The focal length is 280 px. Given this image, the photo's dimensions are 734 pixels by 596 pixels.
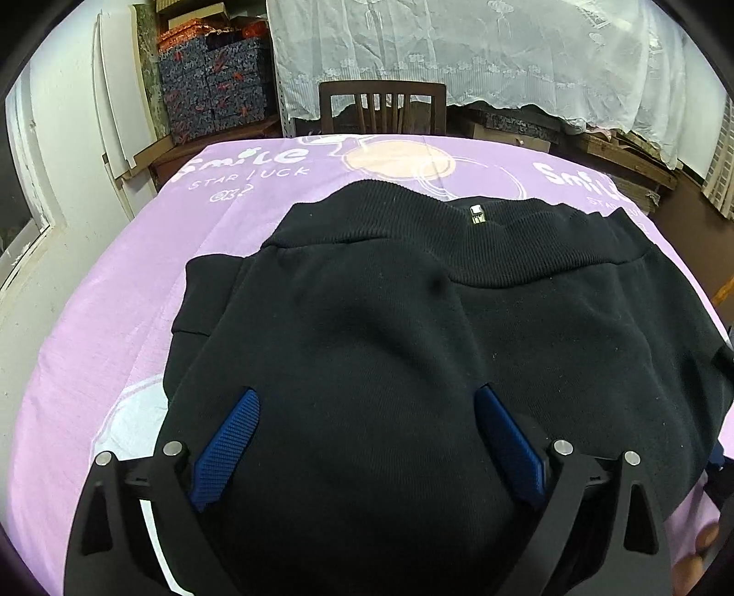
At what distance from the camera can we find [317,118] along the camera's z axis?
77.0 centimetres

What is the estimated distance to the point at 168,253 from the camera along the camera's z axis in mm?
214

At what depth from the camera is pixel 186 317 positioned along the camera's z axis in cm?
13.4

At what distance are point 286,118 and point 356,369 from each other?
1.070 meters

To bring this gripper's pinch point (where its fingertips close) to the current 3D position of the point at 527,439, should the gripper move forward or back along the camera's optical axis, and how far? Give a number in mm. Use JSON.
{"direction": "back", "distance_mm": 64}

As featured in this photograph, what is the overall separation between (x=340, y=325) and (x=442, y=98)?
2.545 feet

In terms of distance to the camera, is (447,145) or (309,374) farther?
(447,145)

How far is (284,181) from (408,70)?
28.58 inches

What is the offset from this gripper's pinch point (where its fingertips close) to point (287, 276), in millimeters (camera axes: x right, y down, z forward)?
(-41, -53, 8)

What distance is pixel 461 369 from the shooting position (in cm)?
10.4

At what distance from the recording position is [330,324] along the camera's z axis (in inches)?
4.63

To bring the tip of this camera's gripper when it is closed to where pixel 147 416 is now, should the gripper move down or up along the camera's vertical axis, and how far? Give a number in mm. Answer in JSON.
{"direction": "down", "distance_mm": 25}

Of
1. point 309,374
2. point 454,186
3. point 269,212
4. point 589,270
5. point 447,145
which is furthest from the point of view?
point 447,145

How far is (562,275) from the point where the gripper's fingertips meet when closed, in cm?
12.3

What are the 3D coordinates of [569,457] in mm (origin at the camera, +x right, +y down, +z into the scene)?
(54, 39, 54)

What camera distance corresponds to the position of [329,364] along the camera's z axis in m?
0.109

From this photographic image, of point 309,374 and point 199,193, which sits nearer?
point 309,374

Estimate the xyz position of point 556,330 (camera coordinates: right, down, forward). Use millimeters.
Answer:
(92, 9, 116)

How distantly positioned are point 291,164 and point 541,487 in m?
0.394

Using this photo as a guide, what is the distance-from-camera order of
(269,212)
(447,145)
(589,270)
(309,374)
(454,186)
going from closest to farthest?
(309,374) → (589,270) → (269,212) → (454,186) → (447,145)

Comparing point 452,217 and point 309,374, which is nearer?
point 309,374

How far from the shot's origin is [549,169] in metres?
0.363

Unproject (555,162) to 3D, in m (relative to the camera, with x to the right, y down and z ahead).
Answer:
(0.356, -0.285, 0.393)

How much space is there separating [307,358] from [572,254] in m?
0.154

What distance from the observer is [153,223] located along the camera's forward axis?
259mm

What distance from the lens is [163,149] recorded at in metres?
0.847

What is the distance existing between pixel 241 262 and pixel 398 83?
706mm
